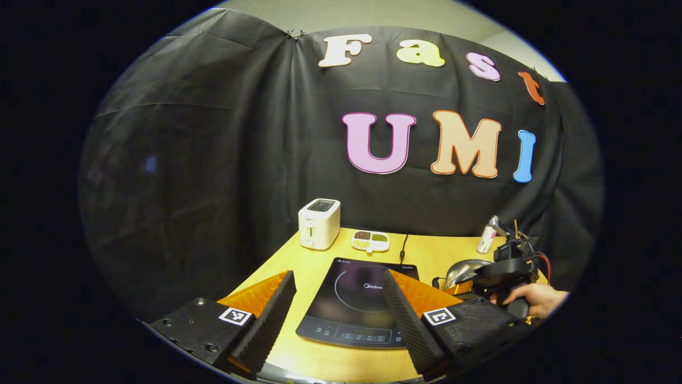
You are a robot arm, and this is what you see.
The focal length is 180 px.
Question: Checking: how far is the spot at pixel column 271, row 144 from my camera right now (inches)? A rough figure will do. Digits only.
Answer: 32

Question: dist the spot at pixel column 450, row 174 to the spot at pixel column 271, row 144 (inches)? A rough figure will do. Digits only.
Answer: 34

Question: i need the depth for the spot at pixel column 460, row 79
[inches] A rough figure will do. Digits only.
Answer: 21

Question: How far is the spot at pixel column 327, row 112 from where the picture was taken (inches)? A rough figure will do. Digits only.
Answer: 30

